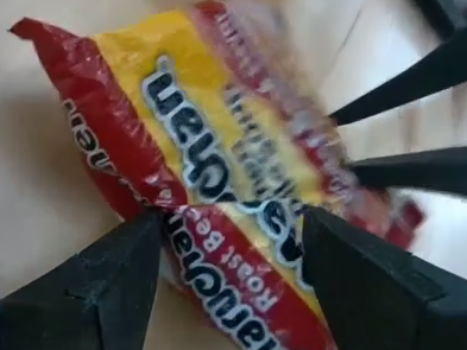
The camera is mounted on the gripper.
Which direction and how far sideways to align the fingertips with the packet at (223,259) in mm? 3 mm left
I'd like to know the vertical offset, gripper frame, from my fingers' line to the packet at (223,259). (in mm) 7 mm down
